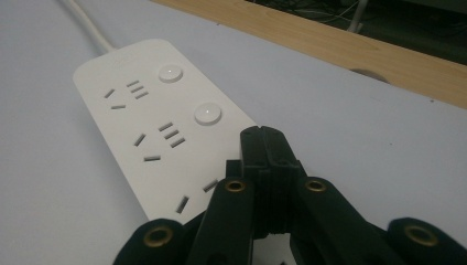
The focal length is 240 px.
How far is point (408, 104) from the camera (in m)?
0.178
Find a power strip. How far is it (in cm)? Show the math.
Position in the image: (171, 123)
Edges: (113, 155), (223, 94)
Span in the image = sqrt((223 - 113)^2 + (155 - 94)^2) = 126 px
Physical span ≈ 6.5 cm
Distance from the camera = focal length * physical span / span in the image = 240 * 6.5 / 126 = 12.4 cm
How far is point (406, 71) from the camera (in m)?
0.231
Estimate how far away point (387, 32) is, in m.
1.442
